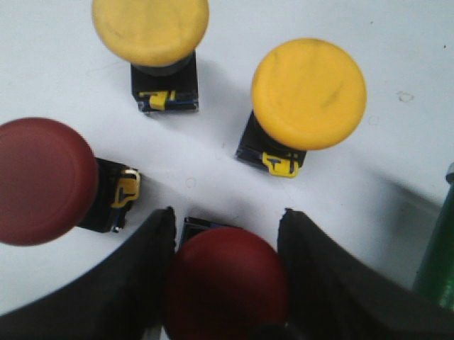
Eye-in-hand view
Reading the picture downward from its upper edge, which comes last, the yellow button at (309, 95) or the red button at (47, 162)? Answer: the red button
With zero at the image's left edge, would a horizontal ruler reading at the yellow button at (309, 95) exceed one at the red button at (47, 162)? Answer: yes
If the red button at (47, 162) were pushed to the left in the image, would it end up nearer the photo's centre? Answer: no
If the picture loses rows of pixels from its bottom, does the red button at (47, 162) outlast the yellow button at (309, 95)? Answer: no
